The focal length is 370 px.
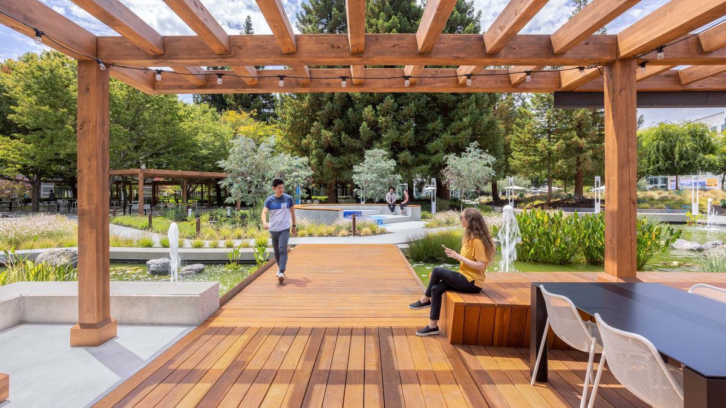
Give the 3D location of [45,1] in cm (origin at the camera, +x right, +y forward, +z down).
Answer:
(-276, 317, -176)

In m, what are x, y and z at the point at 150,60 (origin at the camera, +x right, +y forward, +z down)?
(-2.01, 3.45, -1.36)

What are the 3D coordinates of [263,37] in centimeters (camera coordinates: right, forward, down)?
(-95, 350, -159)

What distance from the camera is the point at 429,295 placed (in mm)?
3584

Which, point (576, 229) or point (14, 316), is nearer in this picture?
point (14, 316)

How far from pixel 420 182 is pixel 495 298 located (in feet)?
88.1

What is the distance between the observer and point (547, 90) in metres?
4.76

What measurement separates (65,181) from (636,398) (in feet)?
116

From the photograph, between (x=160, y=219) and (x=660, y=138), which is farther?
(x=660, y=138)

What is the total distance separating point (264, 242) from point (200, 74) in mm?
4983

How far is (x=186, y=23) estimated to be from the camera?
2.88 meters

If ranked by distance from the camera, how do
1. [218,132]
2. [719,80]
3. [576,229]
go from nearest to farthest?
[719,80], [576,229], [218,132]

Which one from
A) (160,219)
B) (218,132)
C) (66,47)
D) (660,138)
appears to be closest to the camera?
(66,47)

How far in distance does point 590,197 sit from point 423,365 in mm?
33427

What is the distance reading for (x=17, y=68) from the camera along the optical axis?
64.5ft

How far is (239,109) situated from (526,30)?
105 feet

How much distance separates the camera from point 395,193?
21688 millimetres

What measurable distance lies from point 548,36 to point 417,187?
2791cm

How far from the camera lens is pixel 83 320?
3.27 m

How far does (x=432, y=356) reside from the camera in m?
2.99

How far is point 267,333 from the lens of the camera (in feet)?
11.4

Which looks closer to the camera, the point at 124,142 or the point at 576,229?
the point at 576,229

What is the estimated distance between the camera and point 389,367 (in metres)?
2.79
